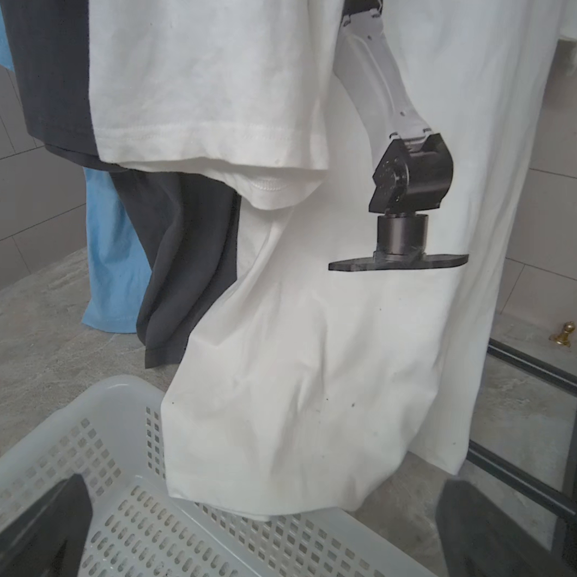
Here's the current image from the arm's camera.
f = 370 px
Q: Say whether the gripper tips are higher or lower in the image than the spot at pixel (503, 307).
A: In the image, the gripper tips appear lower than the spot at pixel (503, 307).
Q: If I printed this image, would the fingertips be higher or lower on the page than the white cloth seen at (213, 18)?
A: The fingertips are lower in the image.
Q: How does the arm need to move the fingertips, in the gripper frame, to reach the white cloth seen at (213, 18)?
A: The white cloth seen at (213, 18) is 3.0cm to the left, 12.3cm up and 19.1cm forward.
